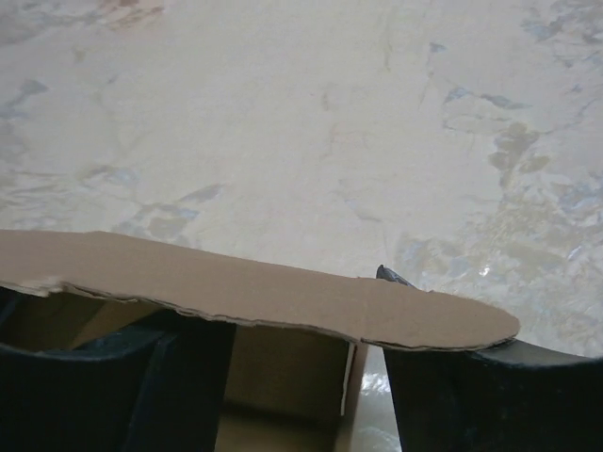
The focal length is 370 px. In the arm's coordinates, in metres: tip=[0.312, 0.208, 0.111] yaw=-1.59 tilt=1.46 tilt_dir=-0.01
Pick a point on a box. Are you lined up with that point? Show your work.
Box: at (311, 390)
Going straight down, the gripper lands at: (318, 343)
Error right in the image: about -0.005 m
Error up in the image: about -0.025 m
Image right, in the arm's axes = (cos(yaw), sin(yaw)) = (cos(-1.59), sin(-1.59)) = (-0.019, -1.000)
Image up, in the arm's axes = (-sin(yaw), cos(yaw)) = (1.000, -0.019)
Move = error right * image right + error up * image up = -0.005 * (-0.019, -1.000) + (-0.025) * (1.000, -0.019) = (-0.025, 0.005) m
Target = tip + move = (0.312, 0.208) + (-0.025, 0.005) = (0.287, 0.213) m
Distance to move = sqrt((-0.025)^2 + 0.005^2) = 0.025 m
Lined up (within 0.02 m)? 0.025 >= 0.02, so no
